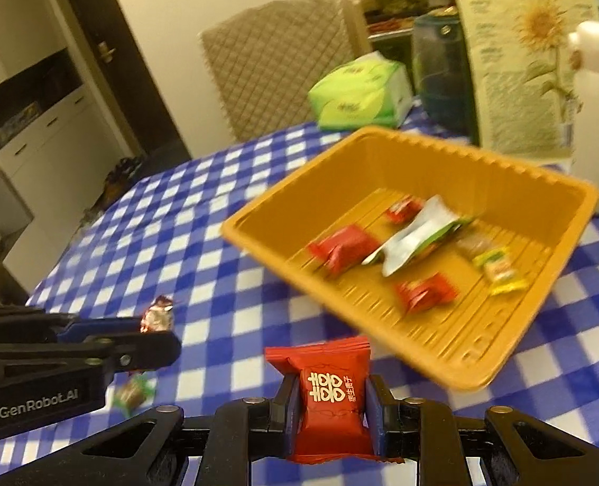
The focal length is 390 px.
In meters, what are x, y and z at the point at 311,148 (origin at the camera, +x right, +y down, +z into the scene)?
(0.017, -0.143, 0.589)

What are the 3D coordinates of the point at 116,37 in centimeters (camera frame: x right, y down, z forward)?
(-148.2, -168.0, 263.7)

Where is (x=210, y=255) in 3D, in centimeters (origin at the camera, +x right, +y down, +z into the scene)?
(-10.4, 1.4, 45.7)

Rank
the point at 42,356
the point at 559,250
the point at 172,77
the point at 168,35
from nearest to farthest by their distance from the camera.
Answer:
the point at 42,356 < the point at 559,250 < the point at 168,35 < the point at 172,77

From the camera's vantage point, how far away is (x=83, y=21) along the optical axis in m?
2.514

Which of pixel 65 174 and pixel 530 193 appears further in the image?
pixel 65 174

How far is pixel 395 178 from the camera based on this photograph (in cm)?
42.8

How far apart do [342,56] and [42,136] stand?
216.0cm

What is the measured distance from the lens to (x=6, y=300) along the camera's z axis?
186.5cm

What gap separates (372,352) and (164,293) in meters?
0.254

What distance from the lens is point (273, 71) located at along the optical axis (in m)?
1.105

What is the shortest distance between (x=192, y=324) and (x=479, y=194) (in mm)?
306

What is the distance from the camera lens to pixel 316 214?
415 millimetres

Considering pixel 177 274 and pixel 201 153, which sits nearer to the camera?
pixel 177 274

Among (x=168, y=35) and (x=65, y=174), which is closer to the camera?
(x=168, y=35)

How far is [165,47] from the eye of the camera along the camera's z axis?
127.4cm

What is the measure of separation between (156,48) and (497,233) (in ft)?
4.542

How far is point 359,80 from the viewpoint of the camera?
1.796 ft

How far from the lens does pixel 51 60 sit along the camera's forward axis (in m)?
2.364

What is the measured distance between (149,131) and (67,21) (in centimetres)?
125.8

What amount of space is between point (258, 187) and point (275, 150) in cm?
12.5

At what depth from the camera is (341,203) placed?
1.406 ft

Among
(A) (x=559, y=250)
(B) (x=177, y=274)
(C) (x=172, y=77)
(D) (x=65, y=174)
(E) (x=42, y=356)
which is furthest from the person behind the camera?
(D) (x=65, y=174)
